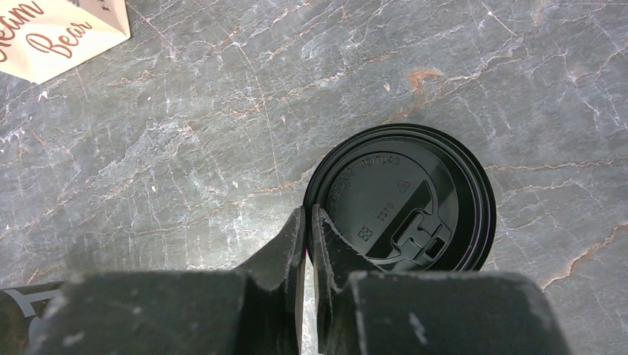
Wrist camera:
Looking at this photo, what's the depth of the spot at (415,134)? A rough figure will do.
Around 6 inches

Tell me the distance between the camera and the spot at (520,222). A rough figure will do.
Around 7 inches

What's the distance from my viewpoint to the spot at (94,17)? A rough figure will do.
Around 10 inches

Work out how far the spot at (268,269) is from the camera's viewpoint. A rough figure will do.
Around 3 inches

Between the spot at (201,83) and the spot at (618,149), which is further from where the shot was taken?
The spot at (201,83)

What distance is the spot at (428,37) from the camera at? A rough figure will do.
Around 8 inches

